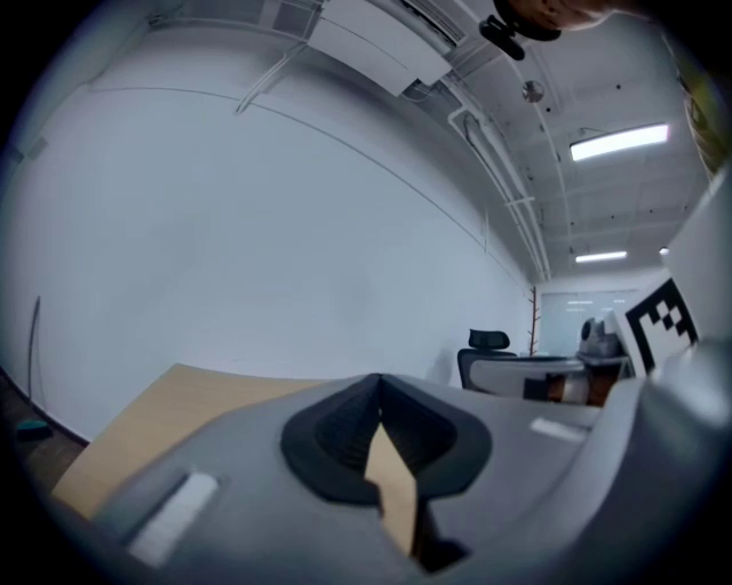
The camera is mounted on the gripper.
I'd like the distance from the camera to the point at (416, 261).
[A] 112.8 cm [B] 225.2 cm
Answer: A
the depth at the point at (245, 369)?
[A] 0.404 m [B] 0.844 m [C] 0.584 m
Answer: C
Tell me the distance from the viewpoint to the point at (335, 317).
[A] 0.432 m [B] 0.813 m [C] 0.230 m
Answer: B
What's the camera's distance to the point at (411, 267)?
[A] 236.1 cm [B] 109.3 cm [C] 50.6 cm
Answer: B
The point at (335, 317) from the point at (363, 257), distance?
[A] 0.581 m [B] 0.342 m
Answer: B
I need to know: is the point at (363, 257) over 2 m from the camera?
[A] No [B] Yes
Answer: A
